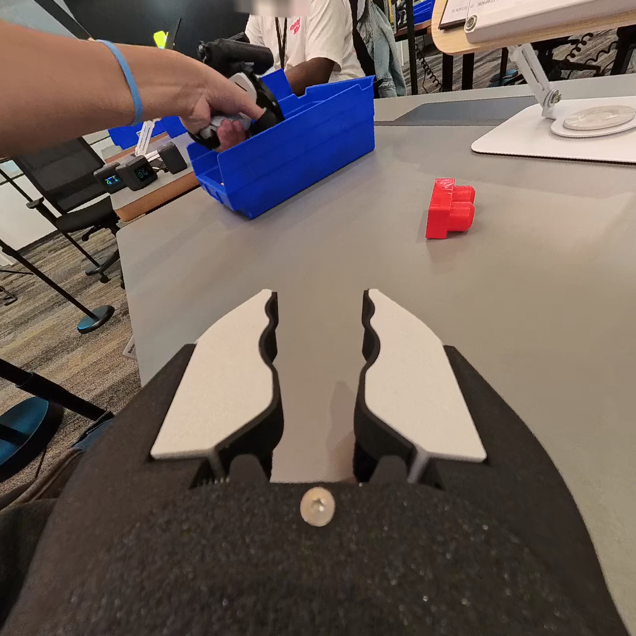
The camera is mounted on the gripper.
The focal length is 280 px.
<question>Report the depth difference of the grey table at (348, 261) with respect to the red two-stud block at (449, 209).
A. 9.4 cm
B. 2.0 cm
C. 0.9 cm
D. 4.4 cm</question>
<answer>D</answer>
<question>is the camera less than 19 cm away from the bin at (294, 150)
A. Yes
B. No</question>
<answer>B</answer>
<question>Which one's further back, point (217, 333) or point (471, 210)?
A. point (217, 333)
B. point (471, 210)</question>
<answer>B</answer>
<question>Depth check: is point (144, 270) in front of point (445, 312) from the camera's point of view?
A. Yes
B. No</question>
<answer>B</answer>
